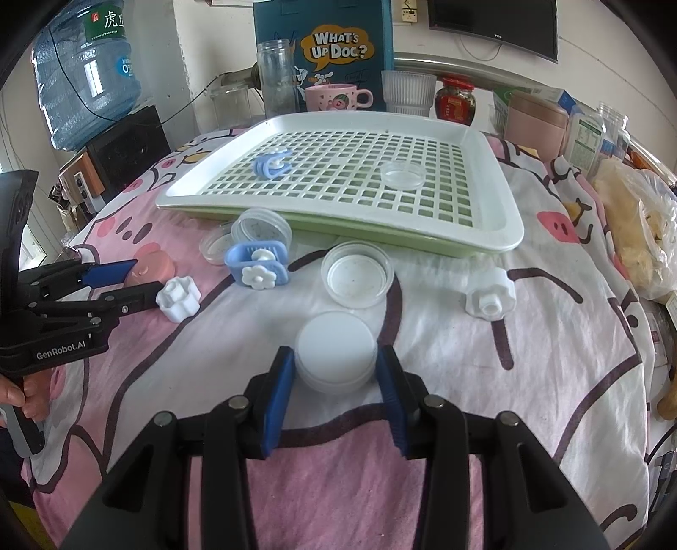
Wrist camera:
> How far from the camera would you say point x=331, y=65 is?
35.0 cm
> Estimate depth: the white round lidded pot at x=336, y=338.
11.9 cm
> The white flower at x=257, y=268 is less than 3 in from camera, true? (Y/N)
N
